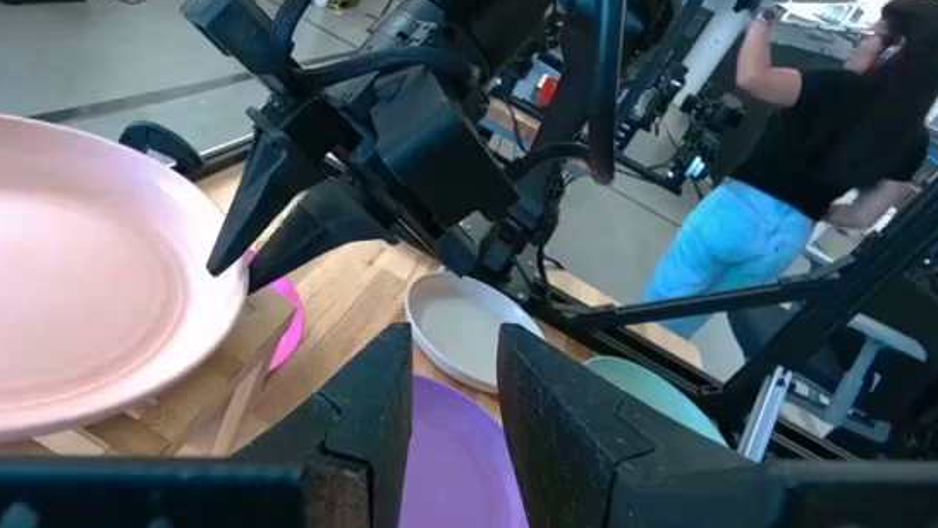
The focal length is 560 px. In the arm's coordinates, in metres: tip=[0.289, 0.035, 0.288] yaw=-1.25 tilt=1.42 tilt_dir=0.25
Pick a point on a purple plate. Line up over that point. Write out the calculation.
Purple plate: at (462, 515)
Where the gripper would land: below the picture
Offset right in the picture ~ 0.164 m
Offset up in the picture ~ 0.204 m
Picture right, in the arm's axes = (cos(yaw), sin(yaw)) = (cos(-1.25), sin(-1.25)) = (0.315, -0.949)
Picture up, in the arm's axes = (-sin(yaw), cos(yaw)) = (0.949, 0.315)
Move = offset right * picture right + offset up * picture up = 0.164 * (0.315, -0.949) + 0.204 * (0.949, 0.315) = (0.245, -0.091) m
Target = tip + move = (0.289, 0.035) + (0.245, -0.091) = (0.534, -0.056) m
Distance to move = sqrt(0.245**2 + (-0.091)**2) = 0.261 m
Lined up before the move (within 0.02 m)? 0.261 >= 0.02, so no
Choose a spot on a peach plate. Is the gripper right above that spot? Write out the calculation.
Peach plate: at (47, 306)
Where the gripper would land: below the picture
Offset right in the picture ~ -0.128 m
Offset up in the picture ~ 0.111 m
Picture right, in the arm's axes = (cos(yaw), sin(yaw)) = (cos(-1.25), sin(-1.25)) = (0.315, -0.949)
Picture up, in the arm's axes = (-sin(yaw), cos(yaw)) = (0.949, 0.315)
Move = offset right * picture right + offset up * picture up = -0.128 * (0.315, -0.949) + 0.111 * (0.949, 0.315) = (0.065, 0.156) m
Target = tip + move = (0.289, 0.035) + (0.065, 0.156) = (0.354, 0.191) m
Distance to move = sqrt(0.065**2 + 0.156**2) = 0.169 m
Lined up (within 0.02 m)? 0.169 >= 0.02, so no
